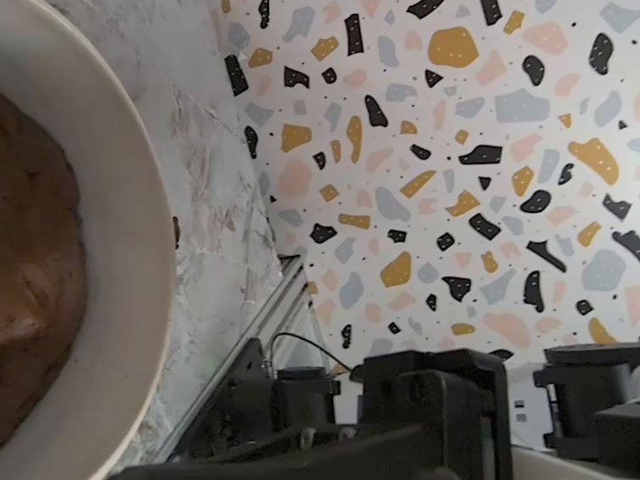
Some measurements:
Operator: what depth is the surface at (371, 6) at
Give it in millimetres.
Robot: around 758 millimetres
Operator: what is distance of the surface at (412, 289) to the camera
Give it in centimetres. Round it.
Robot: around 89 centimetres
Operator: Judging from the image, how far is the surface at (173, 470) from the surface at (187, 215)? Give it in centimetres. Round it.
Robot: around 55 centimetres
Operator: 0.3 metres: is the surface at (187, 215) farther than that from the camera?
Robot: yes
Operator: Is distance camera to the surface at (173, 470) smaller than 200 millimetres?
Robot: yes
